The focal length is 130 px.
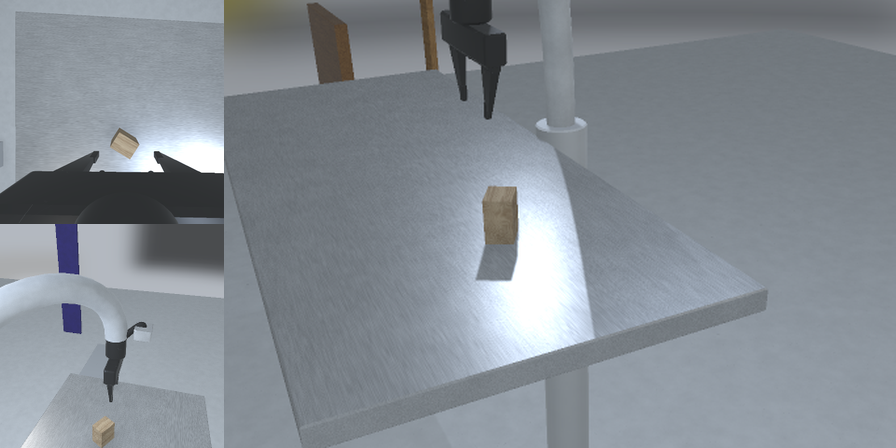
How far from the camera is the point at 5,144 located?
1313 millimetres

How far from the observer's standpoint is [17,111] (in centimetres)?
34.1

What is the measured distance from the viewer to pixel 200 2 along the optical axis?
1150 mm

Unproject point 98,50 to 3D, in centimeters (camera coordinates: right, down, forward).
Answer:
(-3.0, -14.7, 32.3)

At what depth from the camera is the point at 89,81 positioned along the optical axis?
32.8 cm

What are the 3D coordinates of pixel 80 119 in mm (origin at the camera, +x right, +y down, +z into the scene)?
(-75, 18, 333)

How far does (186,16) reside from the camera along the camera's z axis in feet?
3.816

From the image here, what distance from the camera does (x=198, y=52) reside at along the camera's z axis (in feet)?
1.015

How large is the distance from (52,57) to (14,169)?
1.413 meters

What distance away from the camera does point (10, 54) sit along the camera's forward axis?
1271 millimetres

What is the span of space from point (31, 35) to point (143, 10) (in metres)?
1.230

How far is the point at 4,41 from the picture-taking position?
1268 mm

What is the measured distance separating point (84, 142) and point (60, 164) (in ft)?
0.270

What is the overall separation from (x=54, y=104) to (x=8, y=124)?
1.261 meters

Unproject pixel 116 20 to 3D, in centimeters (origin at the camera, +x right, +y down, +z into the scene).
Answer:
(1.2, -21.8, 31.7)

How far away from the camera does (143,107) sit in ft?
1.060

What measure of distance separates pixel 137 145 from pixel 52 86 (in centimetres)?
24.1
